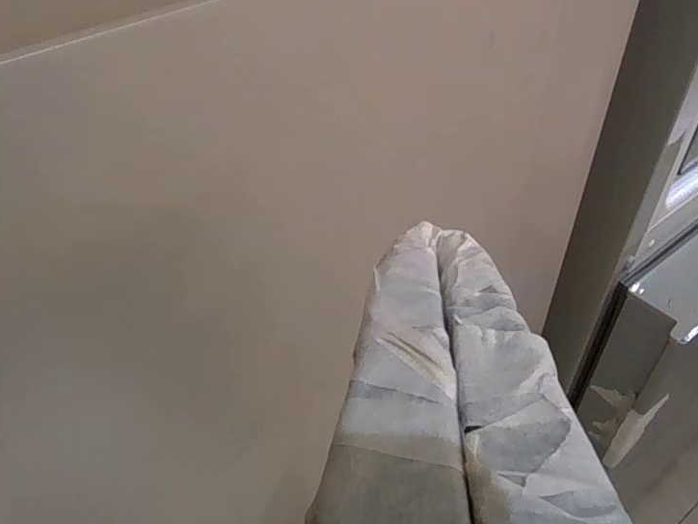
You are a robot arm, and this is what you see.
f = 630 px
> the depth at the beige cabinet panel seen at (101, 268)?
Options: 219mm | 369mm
219mm
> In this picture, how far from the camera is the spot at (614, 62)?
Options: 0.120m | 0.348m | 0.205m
0.348m
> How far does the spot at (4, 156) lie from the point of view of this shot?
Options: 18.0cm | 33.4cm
18.0cm
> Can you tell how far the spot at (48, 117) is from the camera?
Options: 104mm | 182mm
182mm
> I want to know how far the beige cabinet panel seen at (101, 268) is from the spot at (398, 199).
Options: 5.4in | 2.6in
5.4in
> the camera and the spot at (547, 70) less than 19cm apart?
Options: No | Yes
No
